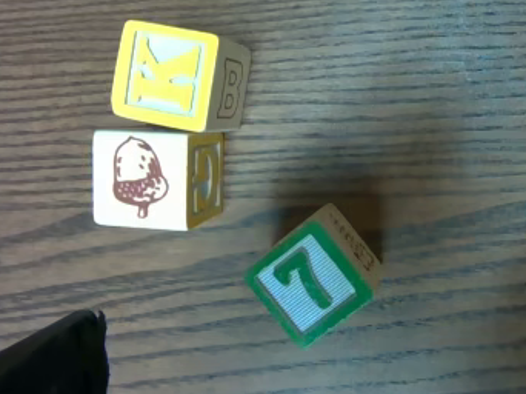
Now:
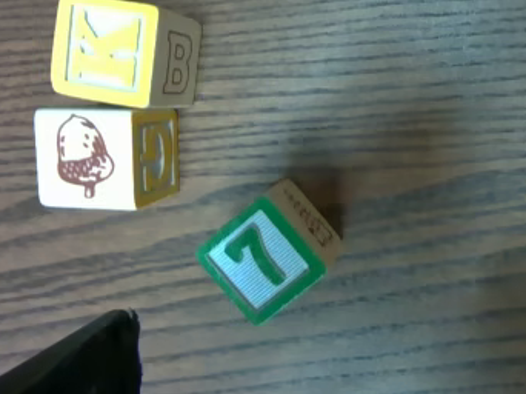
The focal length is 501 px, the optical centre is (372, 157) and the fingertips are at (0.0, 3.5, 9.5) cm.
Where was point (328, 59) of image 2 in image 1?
[373, 87]
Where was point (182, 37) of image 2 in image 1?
[235, 64]
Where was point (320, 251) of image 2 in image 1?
[367, 276]
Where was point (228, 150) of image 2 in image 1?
[272, 173]
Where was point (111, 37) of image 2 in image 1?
[171, 63]
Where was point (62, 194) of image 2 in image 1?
[116, 213]
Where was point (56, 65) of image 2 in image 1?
[117, 89]
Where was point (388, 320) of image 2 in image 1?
[424, 345]
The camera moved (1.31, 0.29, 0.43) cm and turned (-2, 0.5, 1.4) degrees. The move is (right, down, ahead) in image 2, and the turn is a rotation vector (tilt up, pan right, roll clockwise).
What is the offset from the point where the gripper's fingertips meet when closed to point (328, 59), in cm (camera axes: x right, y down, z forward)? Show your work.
Same point in image 1: (373, 87)
Lens distortion: small
With the camera's turn undone = (373, 87) rotated by (2, -0.5, -1.4) degrees = (367, 69)
Shift in x = 367 - 328 = 39 px
Pixels from centre = 367 - 372 = -5 px
Depth = (focal length * move right - pixels from centre * move ahead) / shift = (501 * 1.31 - (-5) * 0.43) / 39 = (656.31 - (-2.15)) / 39 = 658.46 / 39 = 16.9 cm
Right of the camera = (x - centre x) * depth / focal length = (328 - 372) * 16.9 / 501 = -1.5 cm
Down from the camera = (y - centre y) * depth / focal length = (59 - 157) * 16.9 / 501 = -3.3 cm
Offset = (right, down, depth) - fingertips = (-1.5, -3.3, 16.9) - (0.0, 3.5, 9.5) = (-1.5, -6.8, 7.4) cm
Between the fingers? no
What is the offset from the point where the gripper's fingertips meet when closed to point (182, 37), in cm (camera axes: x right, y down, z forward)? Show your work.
Same point in image 1: (235, 64)
Lens distortion: small
With the camera's turn undone = (235, 64) rotated by (2, -0.5, -1.4) degrees = (227, 49)
Shift in x = 227 - 182 = 45 px
Pixels from centre = 227 - 372 = -145 px
Depth = (focal length * move right - pixels from centre * move ahead) / shift = (501 * 1.31 - (-145) * 0.43) / 45 = (656.31 - (-62.35)) / 45 = 718.66 / 45 = 16.0 cm
Right of the camera = (x - centre x) * depth / focal length = (182 - 372) * 16.0 / 501 = -6.1 cm
Down from the camera = (y - centre y) * depth / focal length = (37 - 157) * 16.0 / 501 = -3.8 cm
Offset = (right, down, depth) - fingertips = (-6.1, -3.8, 16.0) - (0.0, 3.5, 9.5) = (-6.1, -7.3, 6.5) cm
Between the fingers? no
